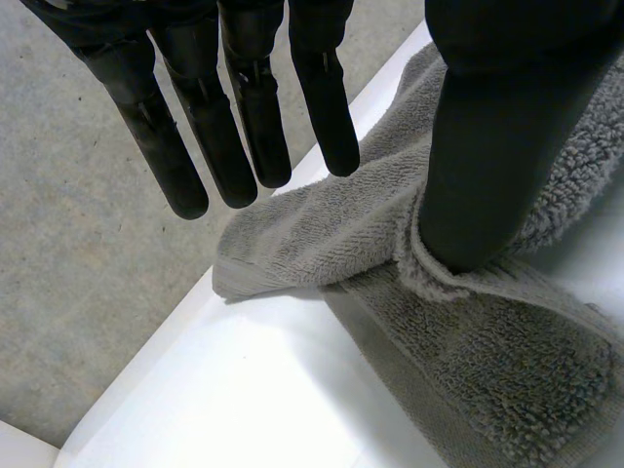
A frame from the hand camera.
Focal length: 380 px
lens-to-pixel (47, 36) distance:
55.3 cm
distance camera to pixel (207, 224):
65.9 cm
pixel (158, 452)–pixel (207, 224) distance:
41.1 cm
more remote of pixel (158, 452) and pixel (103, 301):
pixel (103, 301)
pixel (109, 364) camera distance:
61.5 cm
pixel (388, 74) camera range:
68.5 cm
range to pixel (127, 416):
41.8 cm
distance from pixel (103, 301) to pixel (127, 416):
24.7 cm
